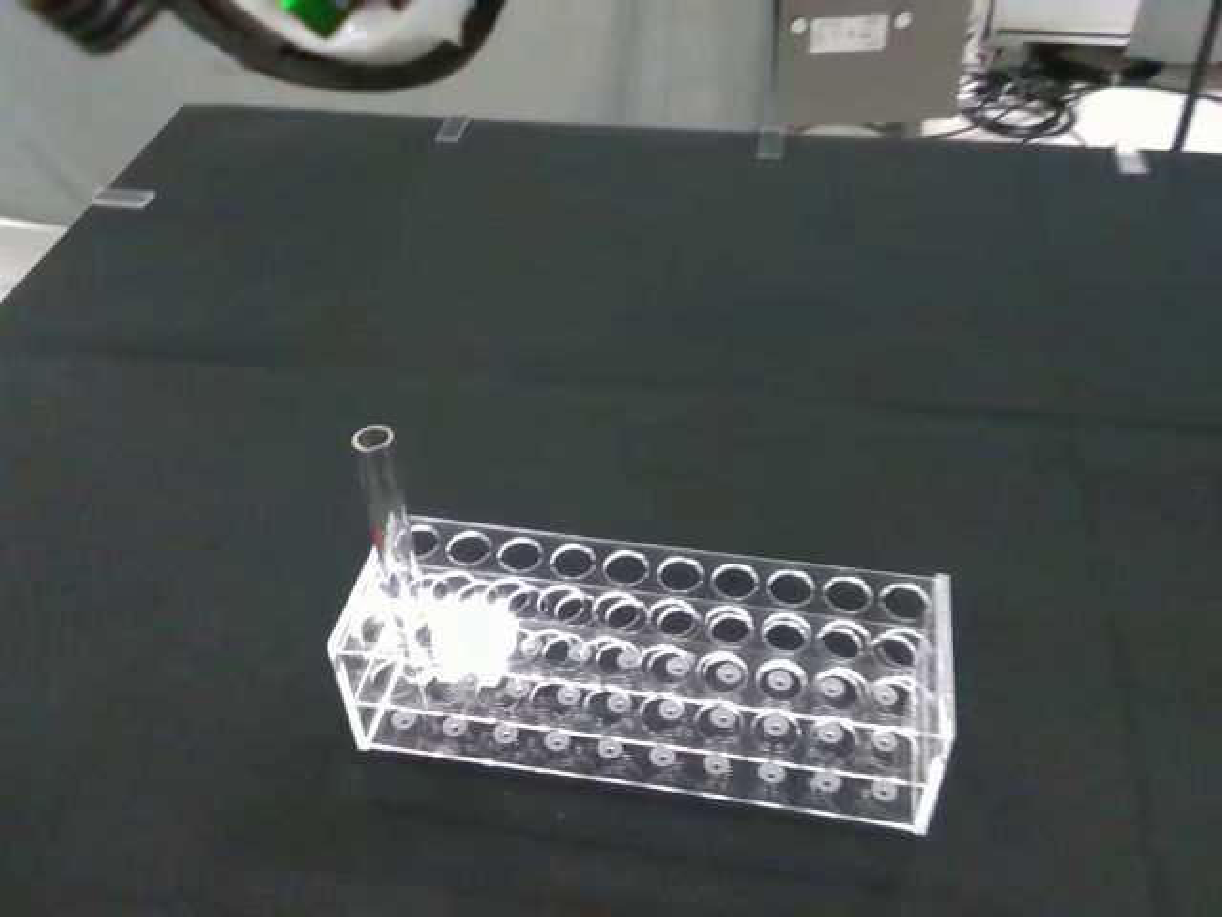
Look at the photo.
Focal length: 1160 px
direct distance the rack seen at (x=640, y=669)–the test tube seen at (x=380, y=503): 13.8 cm
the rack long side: 24.8 cm
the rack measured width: 10.4 cm
